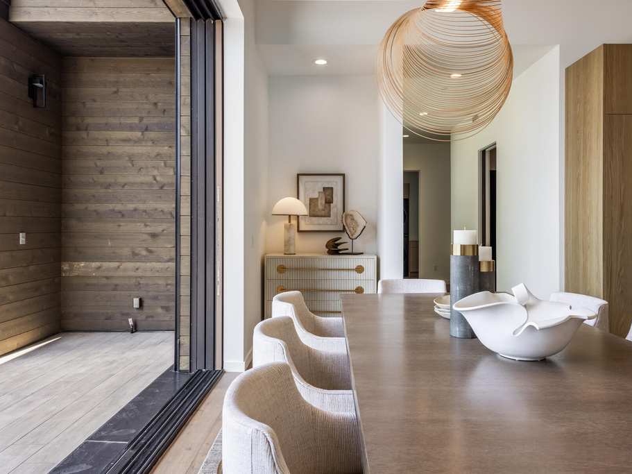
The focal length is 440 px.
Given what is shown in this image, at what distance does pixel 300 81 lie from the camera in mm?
4562

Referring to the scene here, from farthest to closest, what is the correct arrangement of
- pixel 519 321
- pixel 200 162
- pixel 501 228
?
pixel 501 228 > pixel 200 162 > pixel 519 321

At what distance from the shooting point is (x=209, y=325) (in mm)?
3016

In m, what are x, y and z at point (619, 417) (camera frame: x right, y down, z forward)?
(0.53, 0.32, 0.76)

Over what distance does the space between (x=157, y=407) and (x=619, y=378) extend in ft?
7.06

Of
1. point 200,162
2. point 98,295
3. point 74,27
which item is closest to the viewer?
point 200,162

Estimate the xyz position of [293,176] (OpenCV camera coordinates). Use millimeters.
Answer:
(-242, -636, 4590)

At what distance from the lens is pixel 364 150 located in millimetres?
4578

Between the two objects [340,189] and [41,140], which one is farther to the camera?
[340,189]

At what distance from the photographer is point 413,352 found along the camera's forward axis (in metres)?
1.19

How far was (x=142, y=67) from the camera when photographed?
13.7 feet

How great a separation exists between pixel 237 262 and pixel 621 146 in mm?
2891

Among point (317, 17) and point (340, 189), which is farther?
point (340, 189)

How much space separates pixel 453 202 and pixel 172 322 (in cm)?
465

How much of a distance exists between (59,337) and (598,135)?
4.76 m

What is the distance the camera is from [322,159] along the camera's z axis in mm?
4590

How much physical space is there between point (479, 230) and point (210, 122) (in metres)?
4.11

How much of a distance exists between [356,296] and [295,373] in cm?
98

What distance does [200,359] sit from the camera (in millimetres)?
3005

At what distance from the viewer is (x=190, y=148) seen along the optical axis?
9.80 ft

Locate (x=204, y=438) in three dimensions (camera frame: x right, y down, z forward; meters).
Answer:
(-0.53, 0.96, 2.08)

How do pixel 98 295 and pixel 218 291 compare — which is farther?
pixel 98 295

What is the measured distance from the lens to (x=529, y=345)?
42.0 inches
